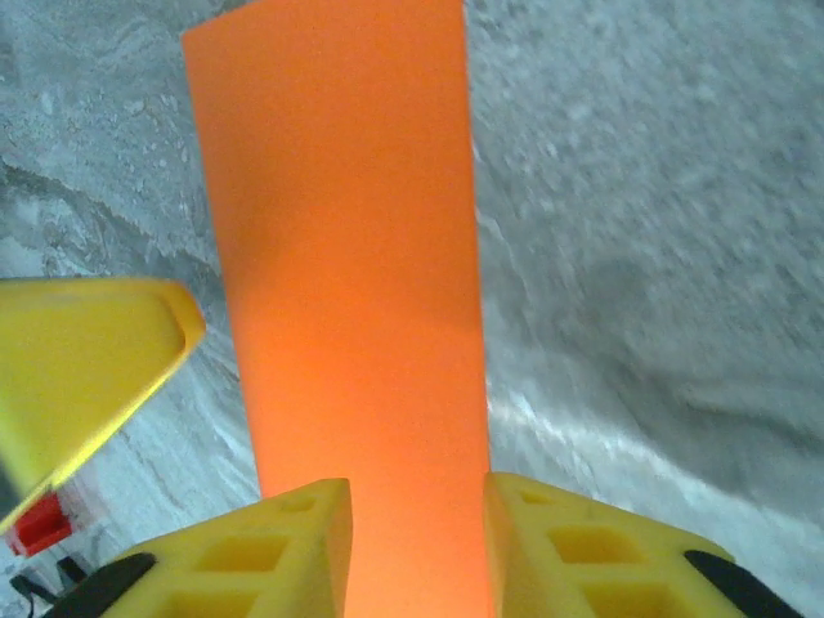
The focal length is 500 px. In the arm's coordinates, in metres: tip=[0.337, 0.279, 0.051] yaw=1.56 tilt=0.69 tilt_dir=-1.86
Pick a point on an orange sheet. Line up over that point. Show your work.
Orange sheet: pixel (332, 103)
Going straight down, the gripper lands at: (508, 427)
Offset right in the image ≈ -0.050 m
Offset up in the image ≈ 0.075 m
Image right, in the arm's axes = (cos(yaw), sin(yaw)) = (cos(1.56), sin(1.56)) = (0.011, 1.000)
Image up, in the arm's axes = (-sin(yaw), cos(yaw)) = (-1.000, 0.011)
Move = offset right * image right + offset up * image up = -0.050 * (0.011, 1.000) + 0.075 * (-1.000, 0.011) = (-0.076, -0.049) m
Goal = tip + move = (0.337, 0.279) + (-0.076, -0.049) = (0.261, 0.230) m
Length of the move = sqrt((-0.076)^2 + (-0.049)^2) = 0.090 m
Lined up already (within 0.02 m)? 0.090 >= 0.02, so no
